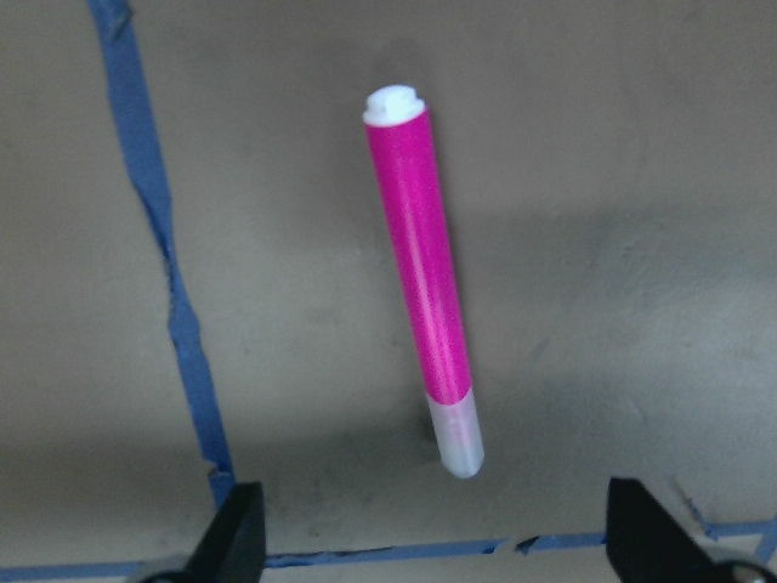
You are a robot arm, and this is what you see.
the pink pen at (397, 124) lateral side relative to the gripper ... left
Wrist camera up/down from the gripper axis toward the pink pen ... up
